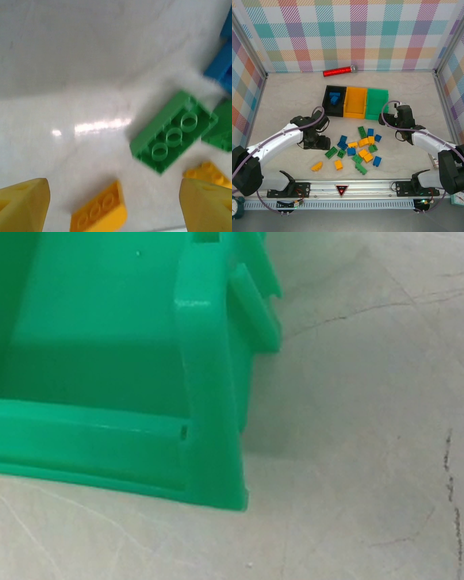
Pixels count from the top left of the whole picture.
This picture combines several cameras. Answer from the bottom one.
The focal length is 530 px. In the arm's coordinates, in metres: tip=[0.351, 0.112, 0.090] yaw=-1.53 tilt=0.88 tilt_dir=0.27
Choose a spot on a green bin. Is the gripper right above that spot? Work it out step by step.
Green bin: pixel (50, 248)
Going straight down, the gripper lands at: (297, 539)
Error right in the image: about -0.095 m
Error up in the image: about 0.115 m
Image right, in the arm's axes = (cos(yaw), sin(yaw)) = (cos(-1.53), sin(-1.53)) = (0.041, -0.999)
Image up, in the arm's axes = (-sin(yaw), cos(yaw)) = (0.999, 0.041)
Move = error right * image right + error up * image up = -0.095 * (0.041, -0.999) + 0.115 * (0.999, 0.041) = (0.111, 0.100) m
Target = tip + move = (0.351, 0.112) + (0.111, 0.100) = (0.462, 0.212) m
Length of the move = sqrt(0.111^2 + 0.100^2) = 0.149 m
Lined up (within 0.02 m)? 0.149 >= 0.02, so no
